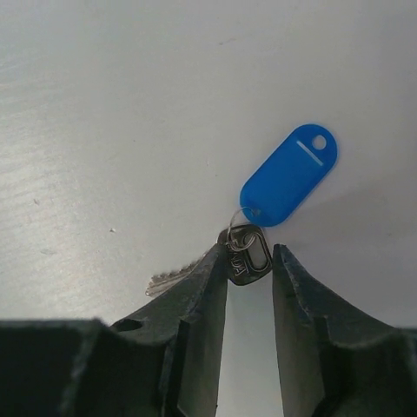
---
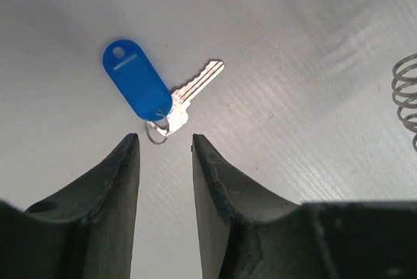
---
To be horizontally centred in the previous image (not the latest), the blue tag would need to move left.
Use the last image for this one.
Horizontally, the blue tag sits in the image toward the left.
